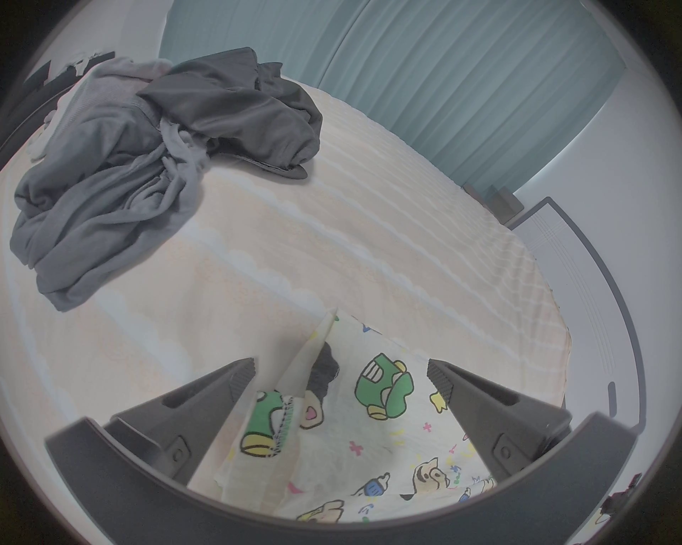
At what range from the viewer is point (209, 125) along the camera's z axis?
11.4 centimetres

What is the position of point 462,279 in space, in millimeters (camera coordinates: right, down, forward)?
(211, 12, 283)

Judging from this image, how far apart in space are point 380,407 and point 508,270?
2.220ft

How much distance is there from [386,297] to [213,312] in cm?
14.5

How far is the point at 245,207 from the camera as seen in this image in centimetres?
15.2

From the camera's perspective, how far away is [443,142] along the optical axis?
1.050 meters

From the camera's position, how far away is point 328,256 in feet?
0.549

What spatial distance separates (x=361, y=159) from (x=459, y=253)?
28.1cm

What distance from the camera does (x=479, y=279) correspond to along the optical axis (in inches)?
12.84

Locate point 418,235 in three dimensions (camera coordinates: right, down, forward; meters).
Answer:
(0.125, -0.060, 0.279)

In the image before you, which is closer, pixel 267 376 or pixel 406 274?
pixel 267 376

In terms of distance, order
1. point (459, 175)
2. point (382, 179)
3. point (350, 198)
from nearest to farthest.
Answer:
point (350, 198), point (382, 179), point (459, 175)

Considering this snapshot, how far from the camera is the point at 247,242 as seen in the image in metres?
0.137

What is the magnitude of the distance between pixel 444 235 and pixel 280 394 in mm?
381

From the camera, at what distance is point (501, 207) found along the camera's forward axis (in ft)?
3.572

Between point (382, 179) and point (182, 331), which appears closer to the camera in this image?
point (182, 331)

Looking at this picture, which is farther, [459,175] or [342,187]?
[459,175]

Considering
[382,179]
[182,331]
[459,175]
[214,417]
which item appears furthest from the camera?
[459,175]

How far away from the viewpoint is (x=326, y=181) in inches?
9.32

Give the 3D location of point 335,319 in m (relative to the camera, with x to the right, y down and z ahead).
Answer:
(-0.004, 0.035, 0.134)

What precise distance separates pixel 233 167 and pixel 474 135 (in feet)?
5.173

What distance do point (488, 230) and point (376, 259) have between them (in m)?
0.763

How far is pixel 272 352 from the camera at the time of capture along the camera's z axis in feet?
0.346
